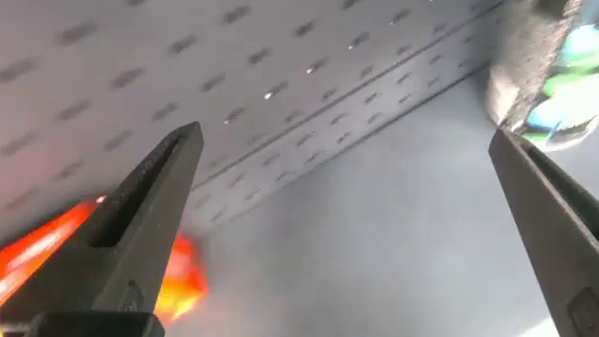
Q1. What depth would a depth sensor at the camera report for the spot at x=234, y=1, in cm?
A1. approximately 15 cm

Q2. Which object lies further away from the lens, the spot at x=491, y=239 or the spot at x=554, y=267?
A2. the spot at x=491, y=239

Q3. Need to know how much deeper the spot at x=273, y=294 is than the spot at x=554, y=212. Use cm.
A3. approximately 15 cm

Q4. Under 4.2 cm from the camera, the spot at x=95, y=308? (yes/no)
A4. no

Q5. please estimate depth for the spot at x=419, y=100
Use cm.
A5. approximately 27 cm

